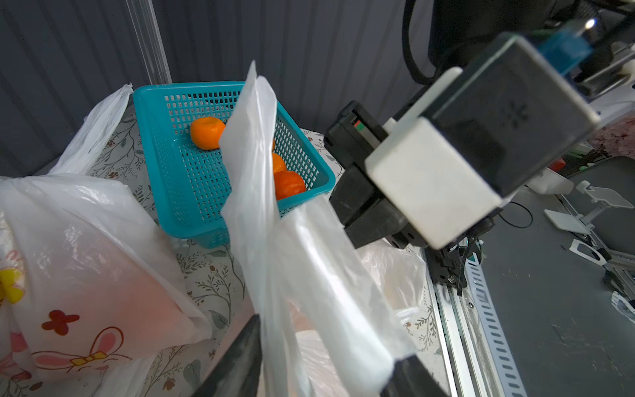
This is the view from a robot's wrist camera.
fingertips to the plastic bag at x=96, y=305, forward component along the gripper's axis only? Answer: ~7.9 centimeters
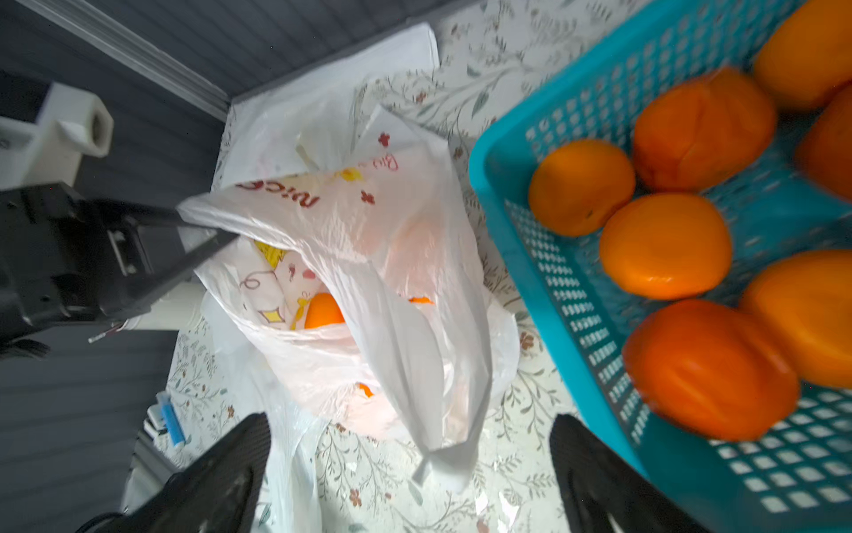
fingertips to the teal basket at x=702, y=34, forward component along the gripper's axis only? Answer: ~17.4 centimeters
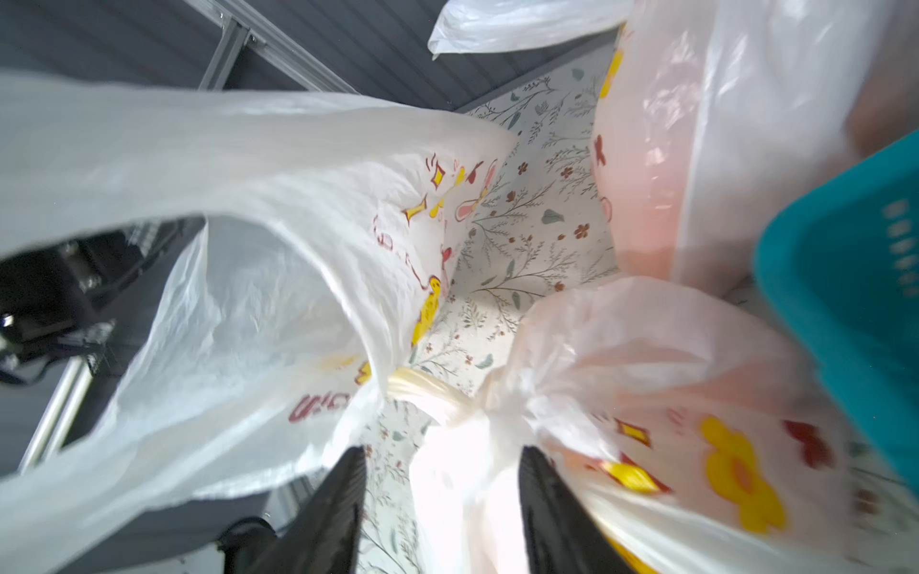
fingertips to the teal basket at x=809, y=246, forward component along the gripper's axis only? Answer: ~6.9 centimeters
